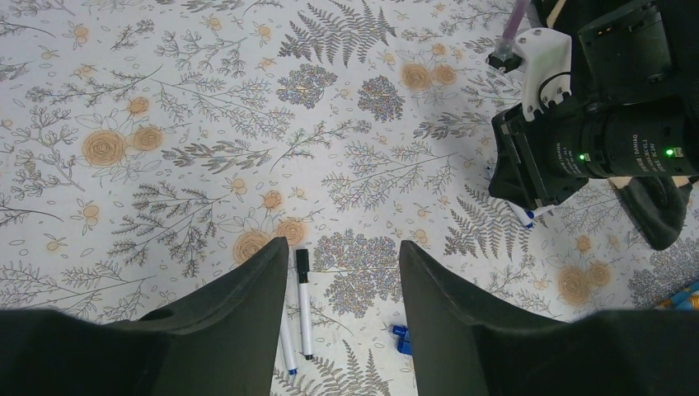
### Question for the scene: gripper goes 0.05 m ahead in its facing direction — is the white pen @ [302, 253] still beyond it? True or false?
True

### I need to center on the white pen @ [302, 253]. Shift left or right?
Left

